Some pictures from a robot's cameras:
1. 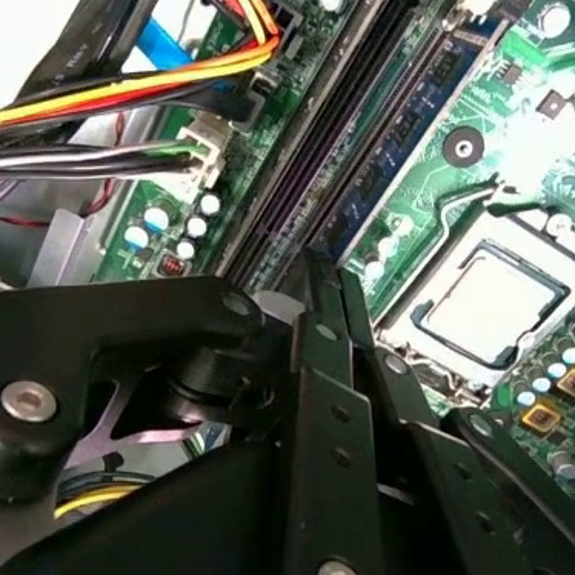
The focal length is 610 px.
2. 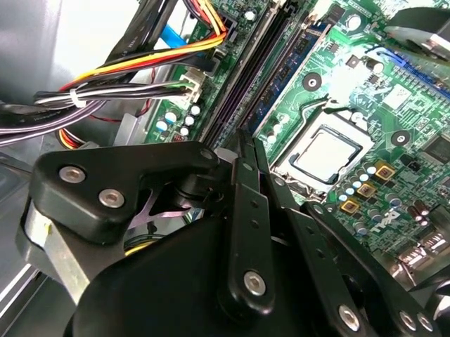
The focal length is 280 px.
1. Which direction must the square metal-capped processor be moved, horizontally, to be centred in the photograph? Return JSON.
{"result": "left"}
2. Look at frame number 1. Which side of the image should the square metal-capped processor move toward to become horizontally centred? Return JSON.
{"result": "left"}
